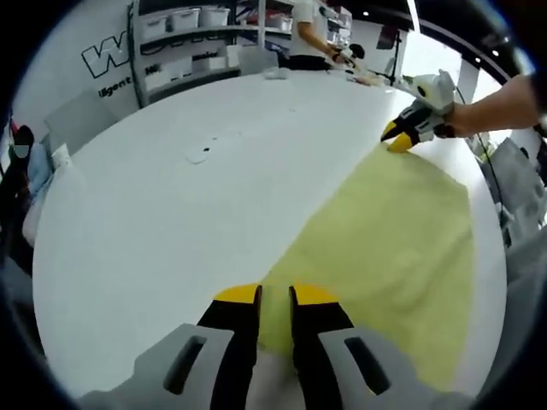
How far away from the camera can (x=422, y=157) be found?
0.285m

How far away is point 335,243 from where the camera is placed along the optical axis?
0.502 feet

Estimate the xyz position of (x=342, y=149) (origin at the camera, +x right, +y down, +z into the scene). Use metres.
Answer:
(0.104, -0.087, 0.268)

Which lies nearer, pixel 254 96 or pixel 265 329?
pixel 265 329

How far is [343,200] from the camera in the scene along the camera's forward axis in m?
0.190

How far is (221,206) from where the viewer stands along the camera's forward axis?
18.5cm

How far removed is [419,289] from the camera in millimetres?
116

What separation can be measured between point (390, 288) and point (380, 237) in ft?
0.174

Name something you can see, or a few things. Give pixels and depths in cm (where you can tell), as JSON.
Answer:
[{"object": "person", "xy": [312, 30]}, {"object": "round white table", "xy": [171, 222], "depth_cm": 16.8}, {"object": "pale yellow garment", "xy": [385, 231], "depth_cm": 16.1}]

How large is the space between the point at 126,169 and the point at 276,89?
0.527 meters

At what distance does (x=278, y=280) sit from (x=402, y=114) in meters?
0.367

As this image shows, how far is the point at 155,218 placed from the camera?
17.1cm

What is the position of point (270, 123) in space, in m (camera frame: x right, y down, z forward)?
(-0.012, -0.155, 0.324)

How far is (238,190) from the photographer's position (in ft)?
0.659

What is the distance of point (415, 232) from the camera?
158mm

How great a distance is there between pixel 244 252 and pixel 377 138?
332mm

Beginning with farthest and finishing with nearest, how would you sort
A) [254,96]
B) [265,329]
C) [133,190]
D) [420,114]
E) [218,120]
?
[254,96], [218,120], [420,114], [133,190], [265,329]

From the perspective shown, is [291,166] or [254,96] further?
[254,96]
